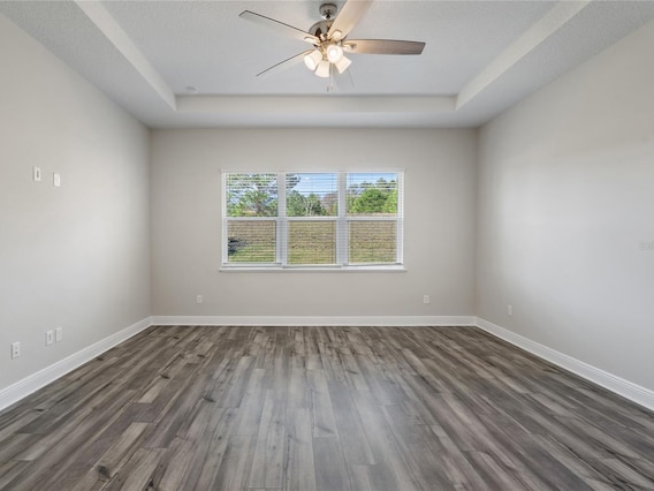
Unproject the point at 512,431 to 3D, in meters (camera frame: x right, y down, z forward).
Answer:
(1.16, 1.17, 2.12)

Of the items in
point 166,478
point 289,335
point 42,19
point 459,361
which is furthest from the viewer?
point 289,335

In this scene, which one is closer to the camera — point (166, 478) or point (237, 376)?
point (166, 478)

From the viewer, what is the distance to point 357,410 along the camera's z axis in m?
2.33

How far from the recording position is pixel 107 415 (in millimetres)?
2171

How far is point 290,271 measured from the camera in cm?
466

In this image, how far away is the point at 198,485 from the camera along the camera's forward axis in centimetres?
157

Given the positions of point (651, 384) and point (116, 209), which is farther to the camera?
point (116, 209)

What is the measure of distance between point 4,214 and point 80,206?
85 cm

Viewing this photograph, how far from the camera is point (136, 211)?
4.16 m

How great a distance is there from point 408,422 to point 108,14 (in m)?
3.68

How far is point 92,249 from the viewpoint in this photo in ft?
10.7

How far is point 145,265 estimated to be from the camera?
14.5ft

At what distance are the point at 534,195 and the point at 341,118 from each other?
7.88ft

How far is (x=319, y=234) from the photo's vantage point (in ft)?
15.7

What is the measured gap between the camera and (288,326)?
455 centimetres

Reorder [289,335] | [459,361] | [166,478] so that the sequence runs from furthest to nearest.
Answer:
1. [289,335]
2. [459,361]
3. [166,478]

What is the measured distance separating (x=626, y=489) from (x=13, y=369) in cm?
381

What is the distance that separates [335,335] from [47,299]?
9.70 ft

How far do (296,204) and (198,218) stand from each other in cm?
140

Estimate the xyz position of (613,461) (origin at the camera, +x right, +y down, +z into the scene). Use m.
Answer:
(1.55, 1.17, 1.86)

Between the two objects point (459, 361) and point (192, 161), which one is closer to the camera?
point (459, 361)

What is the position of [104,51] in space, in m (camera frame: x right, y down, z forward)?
(-1.85, -1.61, 2.65)
